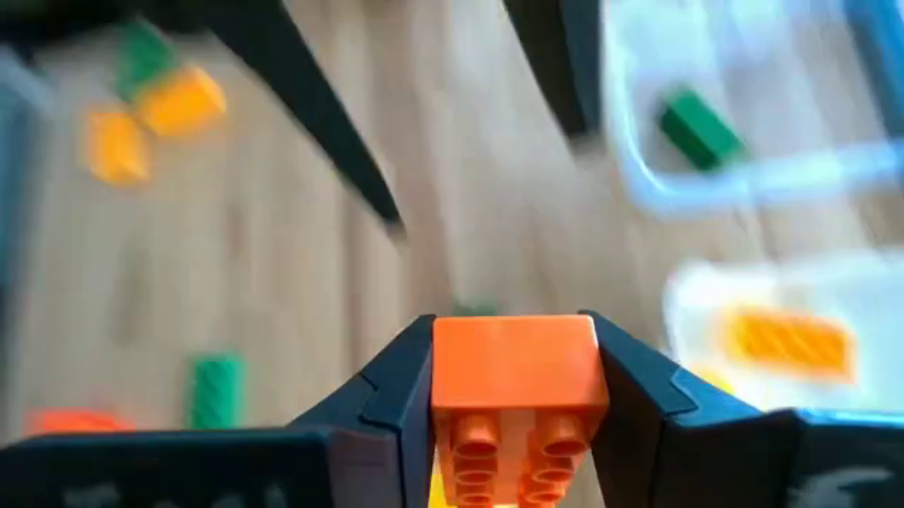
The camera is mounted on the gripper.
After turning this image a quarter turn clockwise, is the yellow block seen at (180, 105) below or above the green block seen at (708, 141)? Above.
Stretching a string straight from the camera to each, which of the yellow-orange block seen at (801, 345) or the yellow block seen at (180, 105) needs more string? The yellow block.
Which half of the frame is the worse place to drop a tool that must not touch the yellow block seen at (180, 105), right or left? Left.
